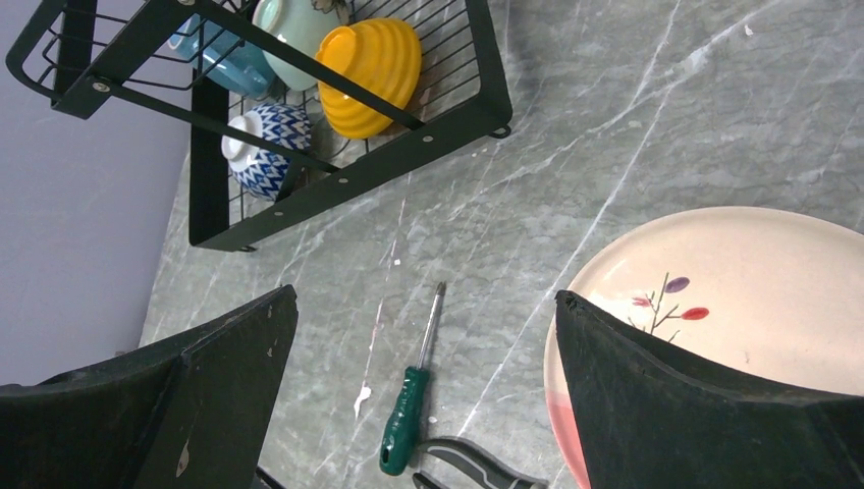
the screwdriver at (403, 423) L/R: left
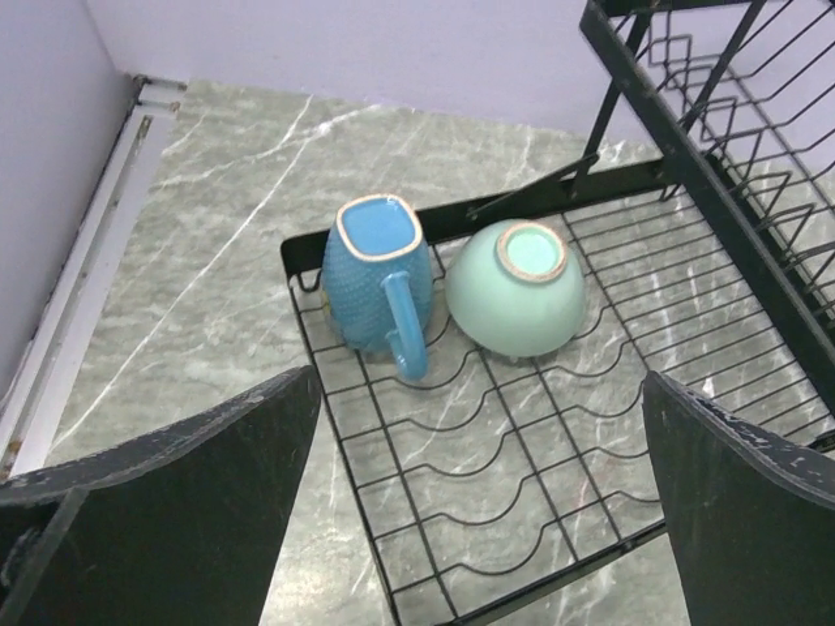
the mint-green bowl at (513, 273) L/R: right
